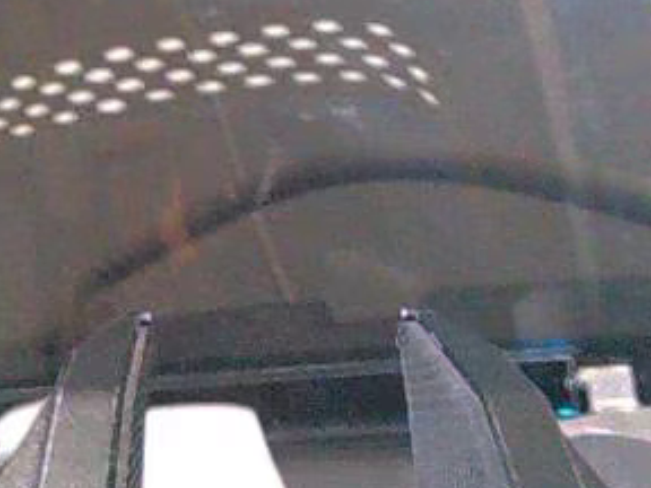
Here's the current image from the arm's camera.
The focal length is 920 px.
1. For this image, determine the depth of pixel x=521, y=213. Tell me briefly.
The estimated depth of pixel x=521, y=213 from the camera is 14 inches.
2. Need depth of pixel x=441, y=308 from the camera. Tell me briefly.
Along the camera's viewing axis, pixel x=441, y=308 is 15 inches out.
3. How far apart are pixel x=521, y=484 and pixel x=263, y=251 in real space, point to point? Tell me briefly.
A straight line from pixel x=521, y=484 to pixel x=263, y=251 would be 13 inches long.
